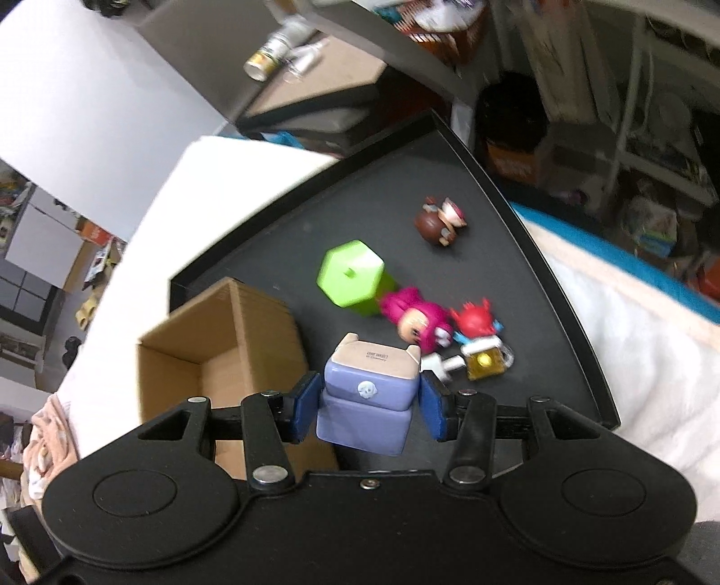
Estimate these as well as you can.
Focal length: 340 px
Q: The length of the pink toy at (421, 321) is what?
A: About 2.7 inches.
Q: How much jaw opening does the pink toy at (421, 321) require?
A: About 1.4 inches.
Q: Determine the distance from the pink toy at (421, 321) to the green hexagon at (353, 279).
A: About 2.5 inches.
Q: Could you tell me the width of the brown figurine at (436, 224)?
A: About 1.5 inches.
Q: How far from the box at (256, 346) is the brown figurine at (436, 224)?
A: About 7.1 inches.
